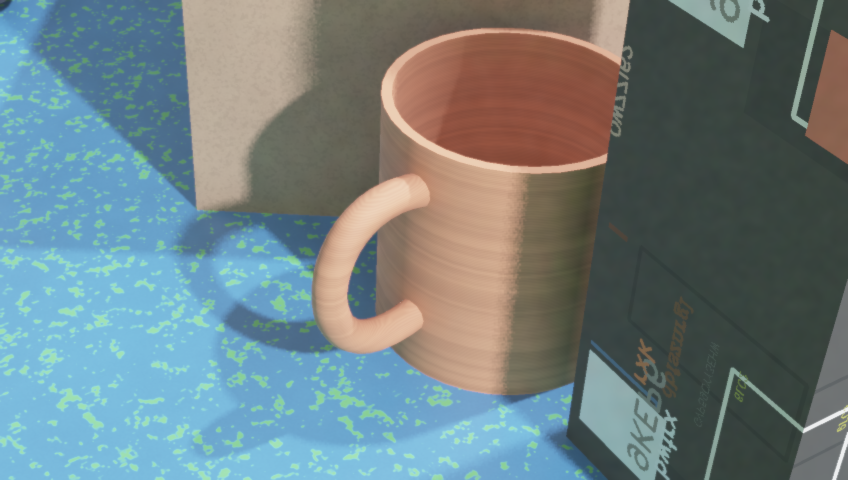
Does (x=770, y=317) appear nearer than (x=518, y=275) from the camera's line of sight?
Yes

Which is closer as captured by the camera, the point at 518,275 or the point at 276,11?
the point at 518,275

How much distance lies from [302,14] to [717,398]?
185mm

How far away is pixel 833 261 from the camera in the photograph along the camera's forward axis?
0.287 m

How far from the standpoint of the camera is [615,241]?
13.86 inches

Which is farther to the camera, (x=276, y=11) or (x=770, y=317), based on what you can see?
(x=276, y=11)

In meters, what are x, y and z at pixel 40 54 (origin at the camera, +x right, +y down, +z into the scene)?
(-0.155, -0.075, 0.564)

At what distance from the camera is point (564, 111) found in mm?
440

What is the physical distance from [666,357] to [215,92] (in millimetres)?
185

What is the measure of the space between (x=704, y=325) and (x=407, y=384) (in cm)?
11.6

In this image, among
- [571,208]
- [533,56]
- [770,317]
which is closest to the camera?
[770,317]

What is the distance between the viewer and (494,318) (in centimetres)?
39.9

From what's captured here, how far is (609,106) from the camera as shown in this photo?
1.397 ft

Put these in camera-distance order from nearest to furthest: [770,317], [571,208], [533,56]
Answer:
[770,317] < [571,208] < [533,56]

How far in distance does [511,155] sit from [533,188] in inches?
3.38

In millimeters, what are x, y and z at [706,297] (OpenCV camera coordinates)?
(66, 13, 327)

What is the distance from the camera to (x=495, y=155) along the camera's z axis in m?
0.456

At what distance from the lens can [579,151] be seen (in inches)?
17.49

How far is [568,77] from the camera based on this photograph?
0.432m

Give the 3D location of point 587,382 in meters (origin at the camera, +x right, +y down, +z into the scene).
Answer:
(0.045, 0.039, 0.384)

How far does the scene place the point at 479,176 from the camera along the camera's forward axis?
0.371 metres

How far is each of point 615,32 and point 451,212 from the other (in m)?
0.096

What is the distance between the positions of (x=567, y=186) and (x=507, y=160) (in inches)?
3.37
